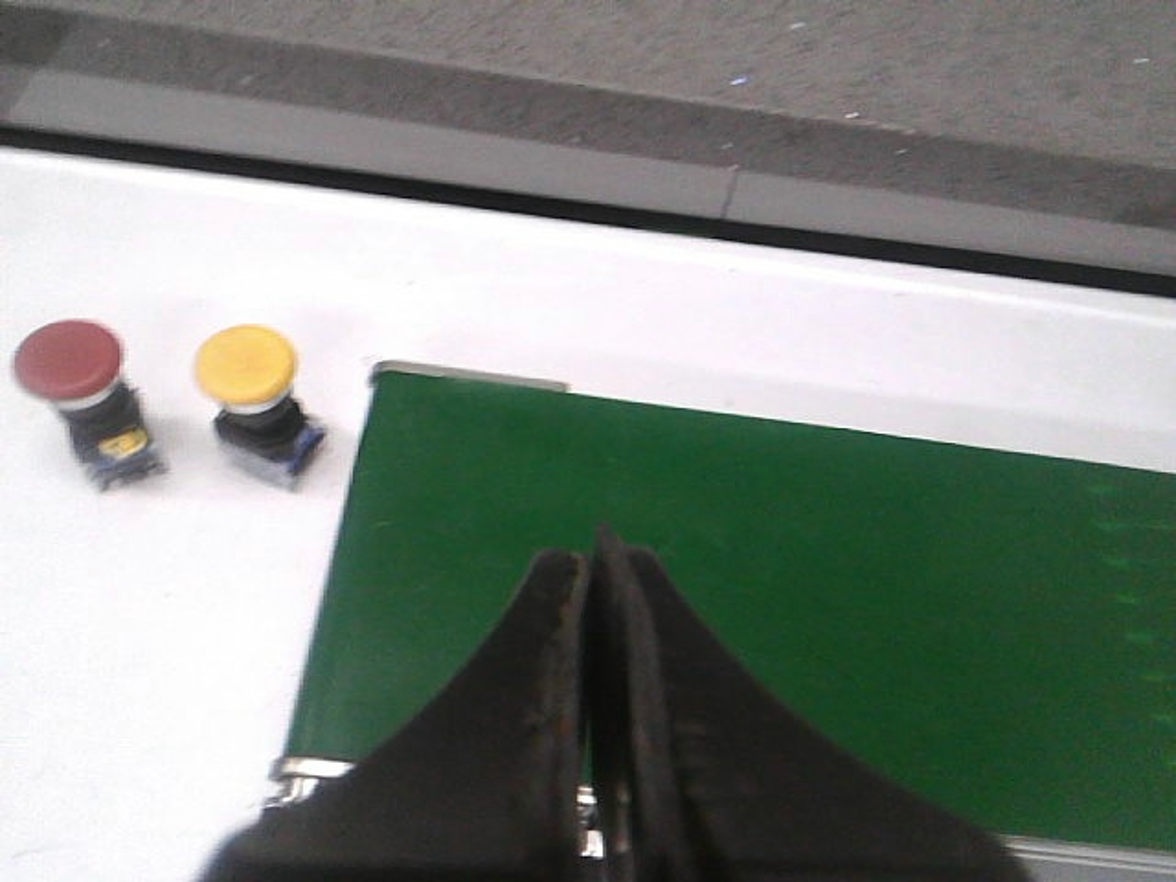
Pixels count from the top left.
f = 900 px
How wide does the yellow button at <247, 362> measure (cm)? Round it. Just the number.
4
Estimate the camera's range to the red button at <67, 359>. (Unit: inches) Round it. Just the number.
14
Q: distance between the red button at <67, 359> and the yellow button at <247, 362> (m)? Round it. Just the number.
0.06
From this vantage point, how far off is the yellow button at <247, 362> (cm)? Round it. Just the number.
35
